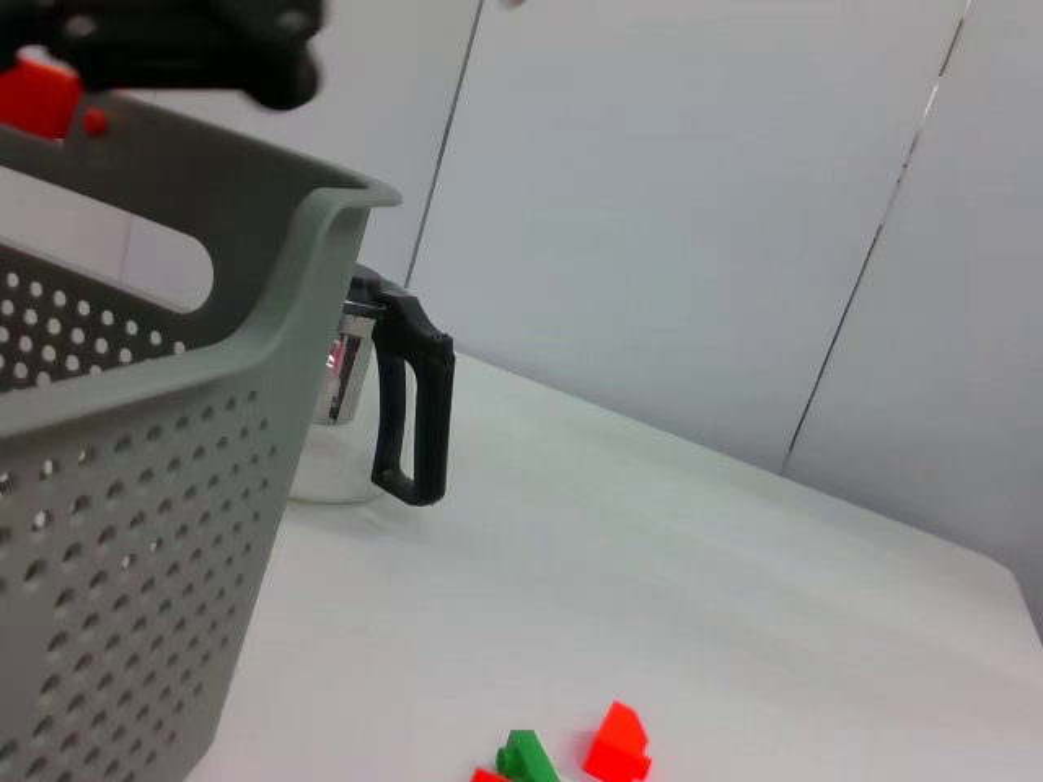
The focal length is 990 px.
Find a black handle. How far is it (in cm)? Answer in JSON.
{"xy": [403, 333], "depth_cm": 49.9}
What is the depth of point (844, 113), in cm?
80.8
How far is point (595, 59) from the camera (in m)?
0.846
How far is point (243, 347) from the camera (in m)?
0.228
